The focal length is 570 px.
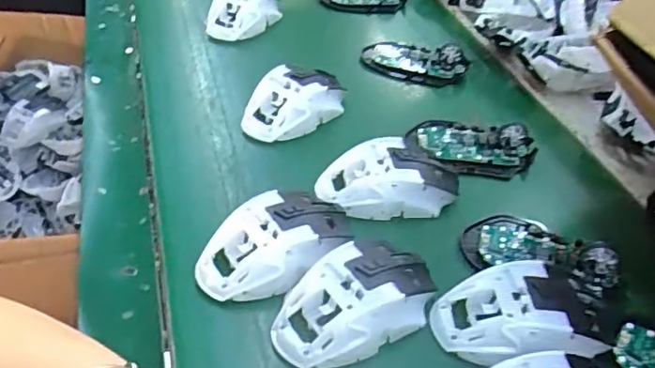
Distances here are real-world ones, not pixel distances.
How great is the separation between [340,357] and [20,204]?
2.513ft

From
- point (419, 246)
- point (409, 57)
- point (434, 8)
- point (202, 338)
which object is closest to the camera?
point (202, 338)

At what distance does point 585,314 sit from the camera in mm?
365

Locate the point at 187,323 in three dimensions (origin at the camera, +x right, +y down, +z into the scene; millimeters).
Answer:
(-96, 96, 392)

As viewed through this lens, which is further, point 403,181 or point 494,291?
point 403,181

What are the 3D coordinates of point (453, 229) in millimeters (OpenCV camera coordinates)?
(100, 36, 454)

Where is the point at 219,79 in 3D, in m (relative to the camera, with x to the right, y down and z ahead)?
(-0.111, -0.107, 0.583)

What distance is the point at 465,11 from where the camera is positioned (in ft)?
2.405

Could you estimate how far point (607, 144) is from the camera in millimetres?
556

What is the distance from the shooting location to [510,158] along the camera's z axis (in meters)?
0.514

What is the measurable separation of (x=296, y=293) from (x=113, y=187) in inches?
7.42

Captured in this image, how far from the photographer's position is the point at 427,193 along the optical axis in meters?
0.449

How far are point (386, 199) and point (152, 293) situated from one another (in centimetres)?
18.4

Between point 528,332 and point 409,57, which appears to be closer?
point 528,332

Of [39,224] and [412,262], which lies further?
[39,224]

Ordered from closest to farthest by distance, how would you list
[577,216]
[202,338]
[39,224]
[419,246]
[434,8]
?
[202,338]
[419,246]
[577,216]
[434,8]
[39,224]

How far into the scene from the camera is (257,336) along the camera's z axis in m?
0.379

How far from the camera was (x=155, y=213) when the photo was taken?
0.452 metres

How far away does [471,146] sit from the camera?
520 mm

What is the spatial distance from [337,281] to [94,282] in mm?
165

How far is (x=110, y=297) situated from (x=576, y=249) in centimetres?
33.4

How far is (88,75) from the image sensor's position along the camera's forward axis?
22.18 inches

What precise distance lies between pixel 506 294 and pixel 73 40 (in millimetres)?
902
